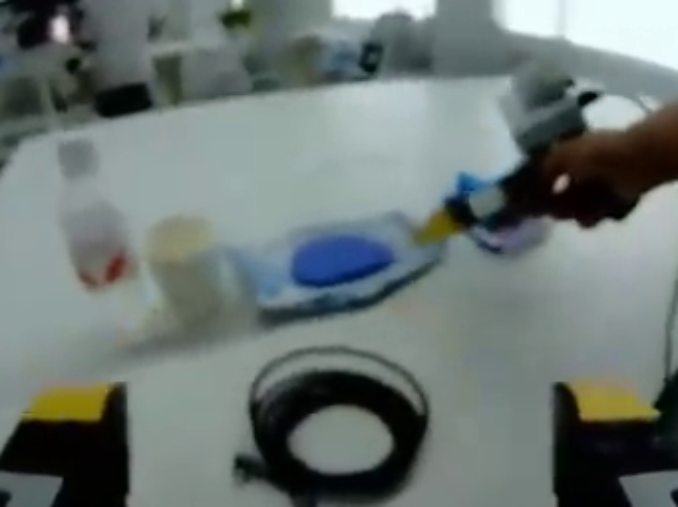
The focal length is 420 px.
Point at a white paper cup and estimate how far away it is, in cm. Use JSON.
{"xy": [183, 253], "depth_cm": 30.9}
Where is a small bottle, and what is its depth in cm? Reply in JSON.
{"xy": [94, 231], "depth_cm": 27.2}
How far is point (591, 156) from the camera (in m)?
0.281
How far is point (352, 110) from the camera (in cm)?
103.0
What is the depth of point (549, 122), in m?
0.306
